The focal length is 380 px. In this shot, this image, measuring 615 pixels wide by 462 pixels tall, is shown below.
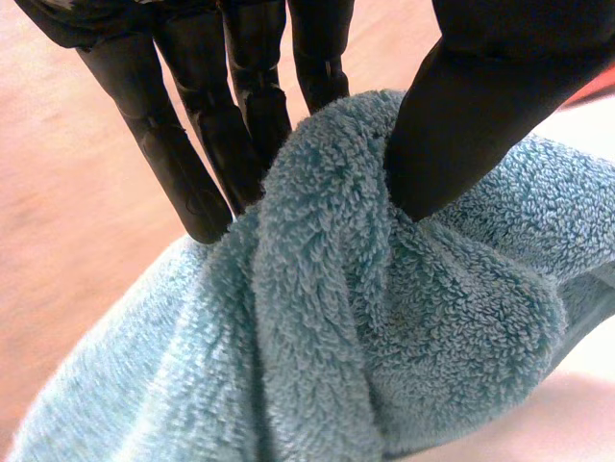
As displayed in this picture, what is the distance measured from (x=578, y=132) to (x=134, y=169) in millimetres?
647

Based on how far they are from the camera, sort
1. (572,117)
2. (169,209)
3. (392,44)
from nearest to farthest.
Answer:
1. (572,117)
2. (169,209)
3. (392,44)

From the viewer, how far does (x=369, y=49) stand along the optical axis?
2.440ft

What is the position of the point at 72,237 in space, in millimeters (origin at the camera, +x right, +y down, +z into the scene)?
(-369, 5, 585)

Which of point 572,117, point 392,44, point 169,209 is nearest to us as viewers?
point 572,117

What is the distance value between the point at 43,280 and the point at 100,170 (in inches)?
7.44

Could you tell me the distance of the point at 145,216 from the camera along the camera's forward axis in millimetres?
618

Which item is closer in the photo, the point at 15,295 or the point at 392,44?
the point at 15,295

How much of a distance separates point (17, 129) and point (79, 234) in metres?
0.176

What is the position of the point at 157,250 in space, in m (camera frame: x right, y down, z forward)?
(-0.251, 0.028, 0.625)

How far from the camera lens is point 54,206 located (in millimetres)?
576

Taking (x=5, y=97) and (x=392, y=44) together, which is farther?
(x=392, y=44)

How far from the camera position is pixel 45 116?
0.570 metres

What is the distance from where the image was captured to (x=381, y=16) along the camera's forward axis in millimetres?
750

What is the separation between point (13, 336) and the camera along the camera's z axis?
22.18 inches

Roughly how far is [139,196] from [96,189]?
64 mm

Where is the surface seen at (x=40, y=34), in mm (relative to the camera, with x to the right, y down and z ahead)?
(-405, -302, 566)

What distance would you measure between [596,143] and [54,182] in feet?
2.434

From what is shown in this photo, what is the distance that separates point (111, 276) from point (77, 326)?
0.302ft

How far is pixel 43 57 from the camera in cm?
56.7

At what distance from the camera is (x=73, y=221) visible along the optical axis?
58.5 centimetres

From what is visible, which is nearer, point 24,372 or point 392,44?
point 24,372

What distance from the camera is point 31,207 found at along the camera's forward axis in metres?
0.566
